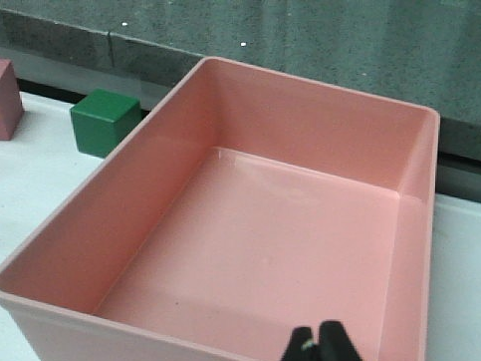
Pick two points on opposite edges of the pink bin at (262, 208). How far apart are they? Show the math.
Physical size ≈ 23.8 cm
Opposite edges: (61, 204), (426, 292)
Size in pixels = √((426 - 61)² + (292 - 204)²) = 375 px
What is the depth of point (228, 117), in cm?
52.5
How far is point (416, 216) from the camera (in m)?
0.41
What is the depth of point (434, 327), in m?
0.41
